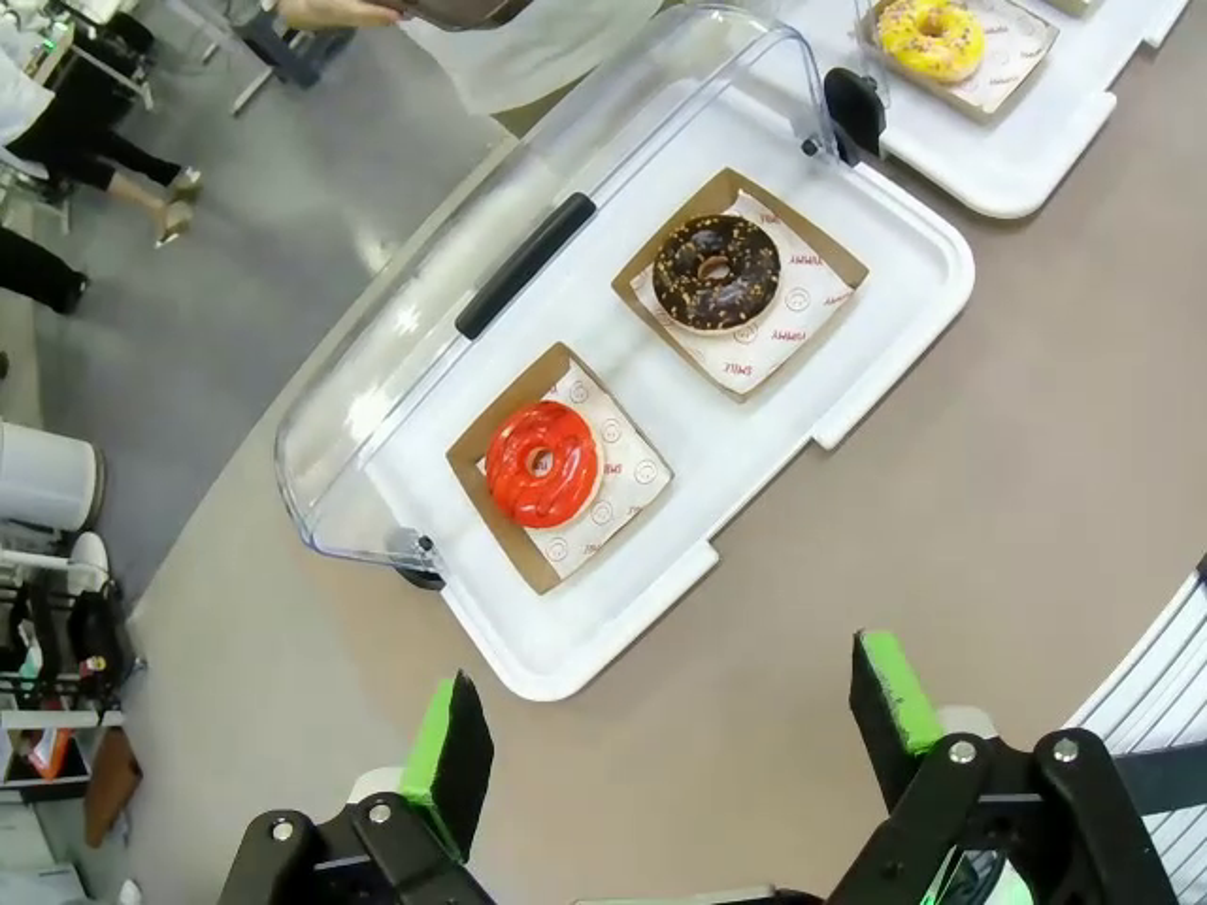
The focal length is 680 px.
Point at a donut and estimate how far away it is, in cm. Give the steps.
Position in the image: (719, 263)
Endpoints: (653, 274), (779, 274)
Apparent size = 779 - 653 = 126 px
True size: about 9.1 cm
Depth = focal length * true size / apparent size = 680 * 9.1 / 126 = 49.1 cm
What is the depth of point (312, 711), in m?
1.669
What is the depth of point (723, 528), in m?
0.463
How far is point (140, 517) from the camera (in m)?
2.194
